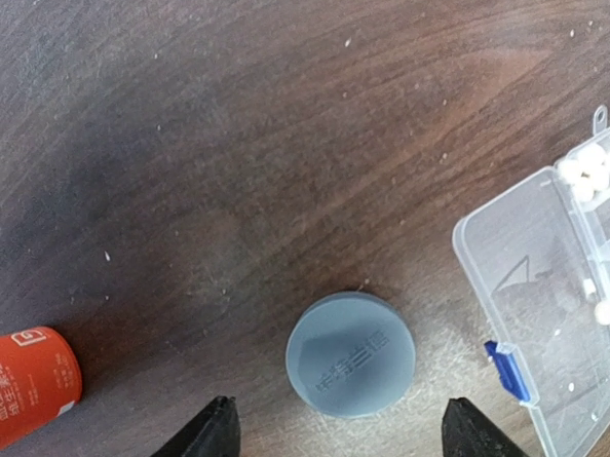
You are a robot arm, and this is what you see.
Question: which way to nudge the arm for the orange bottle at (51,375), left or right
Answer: left

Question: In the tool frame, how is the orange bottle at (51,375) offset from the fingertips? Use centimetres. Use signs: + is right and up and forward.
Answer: [-15.1, -3.1, 2.3]

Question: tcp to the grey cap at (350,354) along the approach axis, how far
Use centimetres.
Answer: 3.5

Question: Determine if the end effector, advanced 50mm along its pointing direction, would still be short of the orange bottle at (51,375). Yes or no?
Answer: No.

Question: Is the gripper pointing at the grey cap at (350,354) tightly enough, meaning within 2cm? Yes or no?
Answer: Yes.

